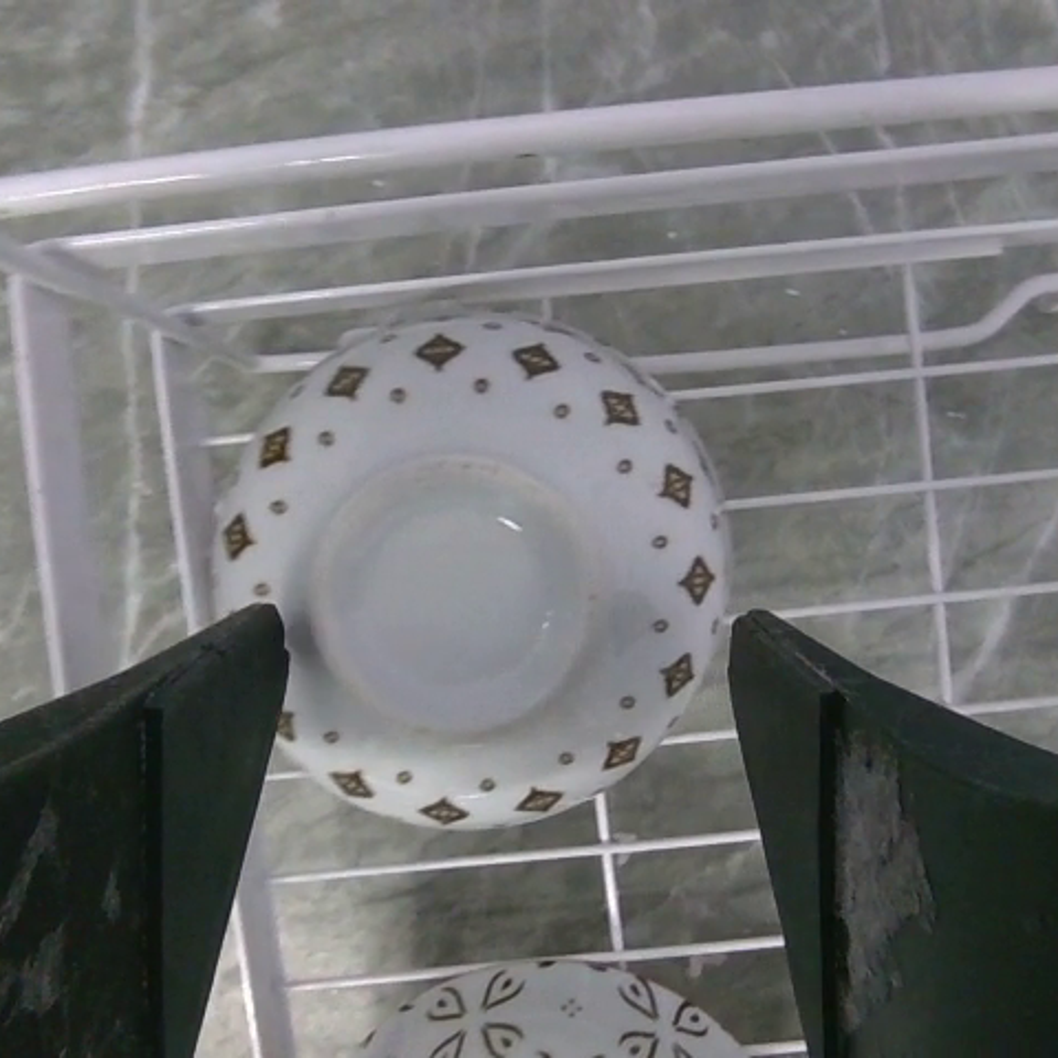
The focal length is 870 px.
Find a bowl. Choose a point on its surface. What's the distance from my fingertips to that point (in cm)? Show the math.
Where the fingertips would meet: pixel (520, 621), depth ≈ 14.9 cm
Bowl: pixel (470, 512), depth ≈ 14.9 cm
Ahead = object depth − fingertip depth = 14.9 − 14.9 = 0.0 cm
Right of the fingertips ≈ -0.9 cm
Down from the fingertips ≈ -1.9 cm
Total distance = √(ahead² + right² + down²) = √(0.0² + (-0.9)² + (-1.9)²) = 2.1 cm
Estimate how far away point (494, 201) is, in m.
0.139
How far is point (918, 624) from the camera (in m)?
0.247
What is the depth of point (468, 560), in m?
0.149
